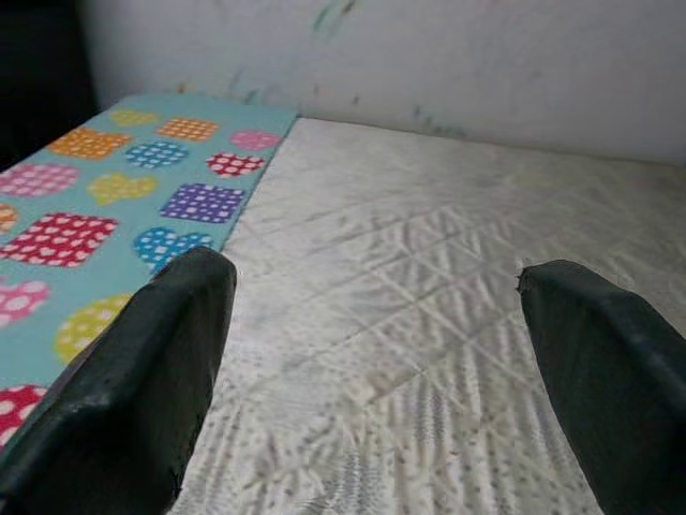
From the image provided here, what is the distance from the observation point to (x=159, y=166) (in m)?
0.927

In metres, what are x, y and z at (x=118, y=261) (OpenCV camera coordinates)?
(-0.346, 0.015, 0.671)

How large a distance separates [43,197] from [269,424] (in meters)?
0.622

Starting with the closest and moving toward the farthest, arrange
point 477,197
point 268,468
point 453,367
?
1. point 268,468
2. point 453,367
3. point 477,197

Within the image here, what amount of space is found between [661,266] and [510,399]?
1.742ft

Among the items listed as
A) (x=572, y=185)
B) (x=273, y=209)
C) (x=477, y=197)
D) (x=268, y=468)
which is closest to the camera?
(x=268, y=468)

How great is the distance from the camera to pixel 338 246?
0.771 meters

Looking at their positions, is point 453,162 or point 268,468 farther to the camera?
point 453,162

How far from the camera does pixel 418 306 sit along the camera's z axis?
661 millimetres

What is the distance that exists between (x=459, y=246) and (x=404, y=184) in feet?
0.826

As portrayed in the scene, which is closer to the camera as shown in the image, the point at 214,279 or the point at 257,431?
the point at 214,279

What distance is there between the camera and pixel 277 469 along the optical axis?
438 mm

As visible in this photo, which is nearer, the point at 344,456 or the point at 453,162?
the point at 344,456

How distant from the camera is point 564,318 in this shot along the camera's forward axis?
3.34 inches

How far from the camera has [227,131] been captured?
112.2 centimetres

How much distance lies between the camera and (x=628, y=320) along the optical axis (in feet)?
0.229

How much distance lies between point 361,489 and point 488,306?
357 millimetres

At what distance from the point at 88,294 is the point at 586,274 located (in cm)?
65.9

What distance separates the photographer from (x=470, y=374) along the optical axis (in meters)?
0.561

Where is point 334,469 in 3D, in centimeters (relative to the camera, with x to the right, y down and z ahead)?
(-0.8, 22.2, 44.3)

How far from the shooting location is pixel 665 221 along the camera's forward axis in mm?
1002

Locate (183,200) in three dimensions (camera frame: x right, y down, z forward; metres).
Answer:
(-0.305, -0.099, 0.835)

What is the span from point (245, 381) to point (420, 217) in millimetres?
508
